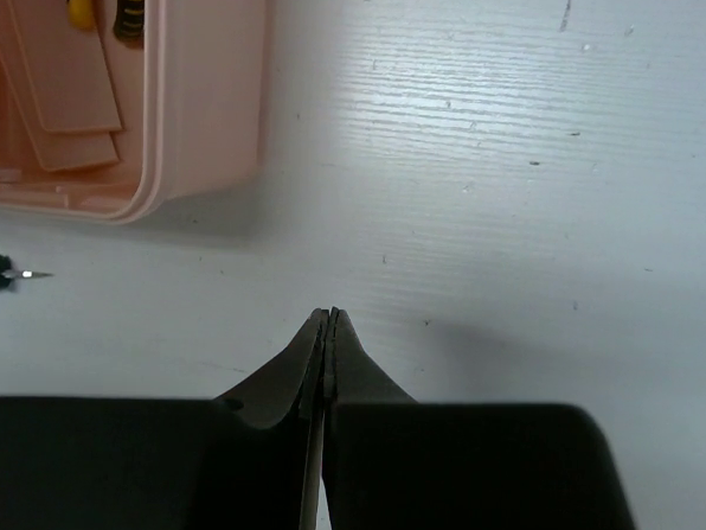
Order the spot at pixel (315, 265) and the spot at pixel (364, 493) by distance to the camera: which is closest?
The spot at pixel (364, 493).
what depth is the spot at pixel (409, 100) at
240 mm.
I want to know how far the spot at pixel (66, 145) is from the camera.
272 mm.
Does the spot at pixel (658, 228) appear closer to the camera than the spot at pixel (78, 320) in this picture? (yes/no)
Yes.
